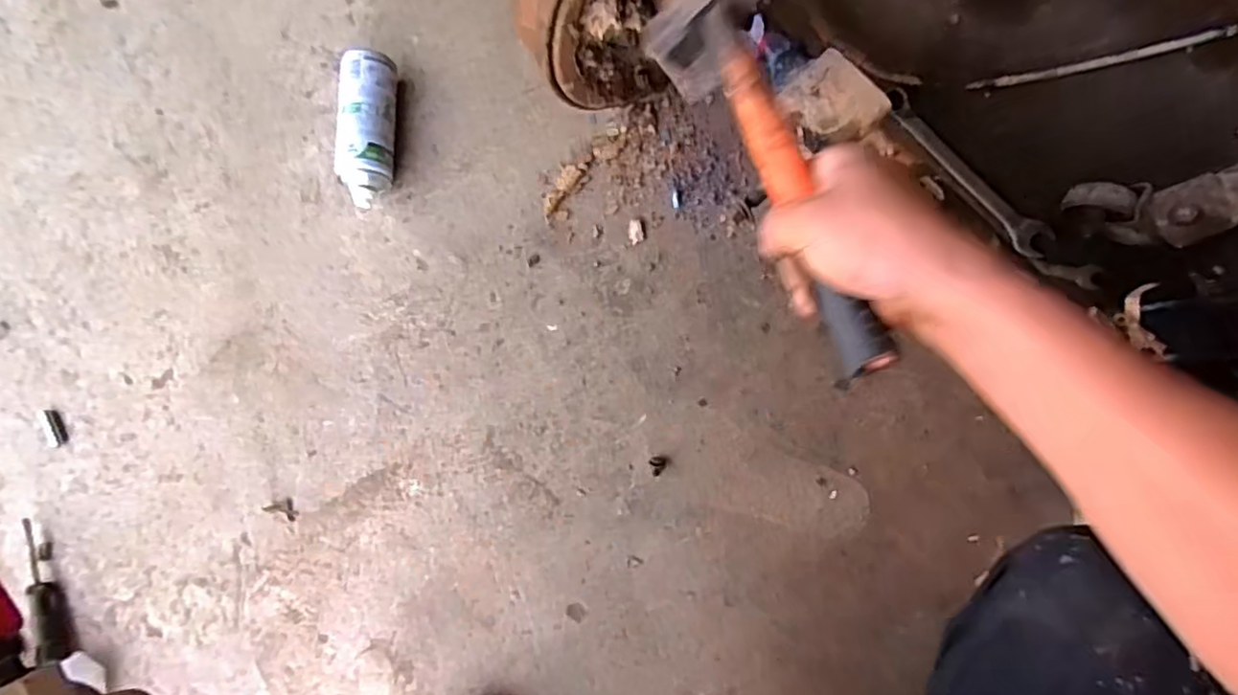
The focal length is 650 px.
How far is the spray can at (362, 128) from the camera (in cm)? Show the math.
Opposite edges: (368, 49), (362, 209)
Actual span across the view ≈ 19.9 cm
Span in the image = √((368 − 362)² + (209 − 49)²) = 160 px
Depth = focal length × actual span / span in the image = 650 × 19.9 / 160 = 80.8 cm
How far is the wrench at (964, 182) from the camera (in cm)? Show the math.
Opposite edges: (894, 108), (1044, 257)
Actual span across the view ≈ 24.4 cm
Span in the image = √((1044 − 894)² + (257 − 108)²) = 211 px
Depth = focal length × actual span / span in the image = 650 × 24.4 / 211 = 75.2 cm
